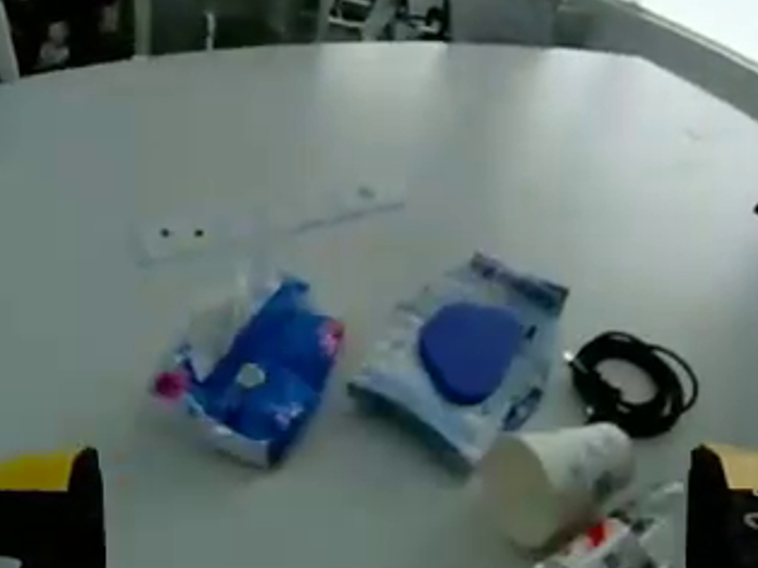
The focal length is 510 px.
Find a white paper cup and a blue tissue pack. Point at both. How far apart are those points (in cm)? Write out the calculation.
White paper cup: pixel (547, 482), depth ≈ 24.4 cm
Blue tissue pack: pixel (456, 407), depth ≈ 33.6 cm
Gap in the image plane ≈ 4.5 cm
Depth gap = 33.6 − 24.4 = 9.2 cm
Total distance = √(gap in the image plane² + depth gap²) = √(4.5² + 9.2²) = 10.2 cm
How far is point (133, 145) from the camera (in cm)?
58.3
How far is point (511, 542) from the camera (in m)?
0.269
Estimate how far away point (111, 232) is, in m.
0.445
